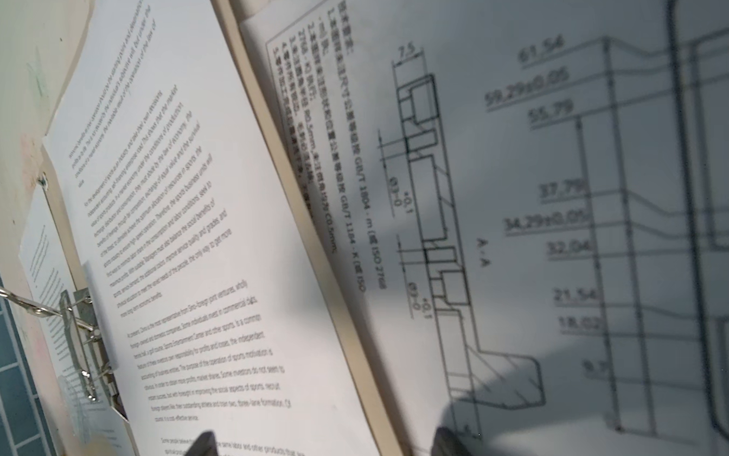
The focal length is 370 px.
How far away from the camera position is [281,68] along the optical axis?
0.107 m

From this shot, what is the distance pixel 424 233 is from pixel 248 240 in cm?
6.4

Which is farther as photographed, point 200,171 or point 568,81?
point 200,171

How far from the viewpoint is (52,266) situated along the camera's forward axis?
0.990 feet

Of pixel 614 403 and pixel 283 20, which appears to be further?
pixel 283 20

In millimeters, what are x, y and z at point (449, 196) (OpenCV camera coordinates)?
(19, -6, 86)

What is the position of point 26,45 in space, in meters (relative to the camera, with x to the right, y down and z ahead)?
(-0.252, -0.127, 0.245)

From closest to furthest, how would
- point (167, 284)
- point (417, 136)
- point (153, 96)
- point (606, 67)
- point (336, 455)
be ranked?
point (606, 67)
point (417, 136)
point (336, 455)
point (153, 96)
point (167, 284)

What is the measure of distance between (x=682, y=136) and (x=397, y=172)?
0.164 feet

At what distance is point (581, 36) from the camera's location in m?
0.069

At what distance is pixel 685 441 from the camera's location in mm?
70

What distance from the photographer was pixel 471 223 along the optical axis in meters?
0.084

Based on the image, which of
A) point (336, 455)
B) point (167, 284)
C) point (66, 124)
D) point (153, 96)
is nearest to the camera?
point (336, 455)

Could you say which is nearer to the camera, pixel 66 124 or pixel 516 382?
pixel 516 382

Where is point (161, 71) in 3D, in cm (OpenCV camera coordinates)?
(-8.2, -5.8, 13.8)

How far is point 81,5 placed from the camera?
177mm

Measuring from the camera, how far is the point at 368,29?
3.56 inches

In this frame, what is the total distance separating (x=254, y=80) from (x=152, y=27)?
0.065 meters

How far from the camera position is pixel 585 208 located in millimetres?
73

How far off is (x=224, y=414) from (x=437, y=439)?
0.357ft

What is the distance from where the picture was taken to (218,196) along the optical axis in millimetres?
130

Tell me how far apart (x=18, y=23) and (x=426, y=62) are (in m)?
0.337

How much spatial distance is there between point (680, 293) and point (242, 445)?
157mm
